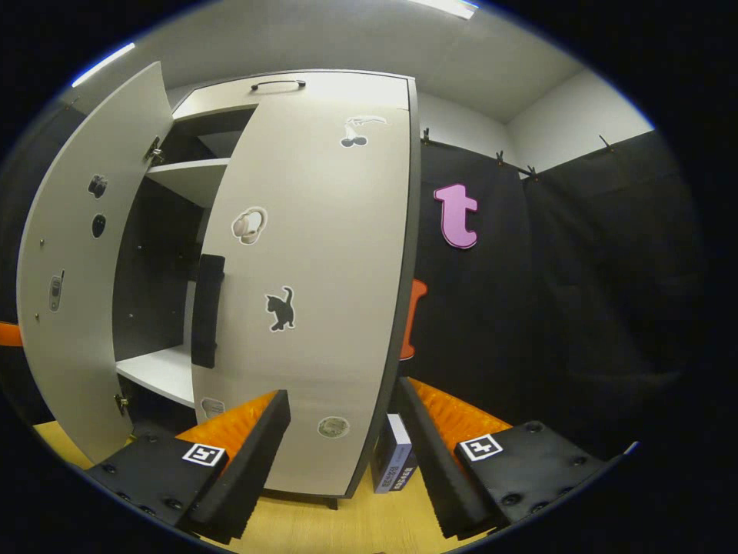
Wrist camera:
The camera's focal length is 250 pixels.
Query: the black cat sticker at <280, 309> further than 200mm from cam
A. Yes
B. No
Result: A
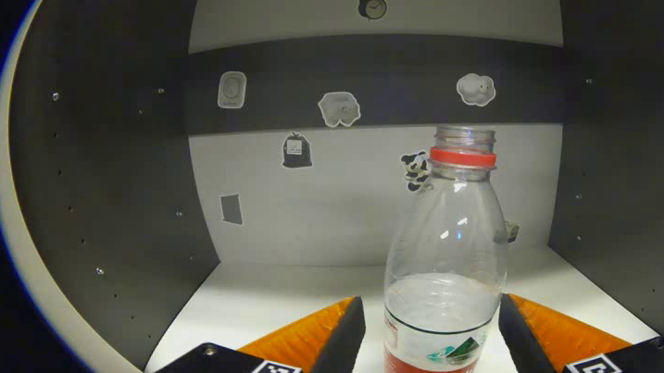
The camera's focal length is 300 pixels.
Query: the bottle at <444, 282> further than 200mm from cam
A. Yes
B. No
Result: B
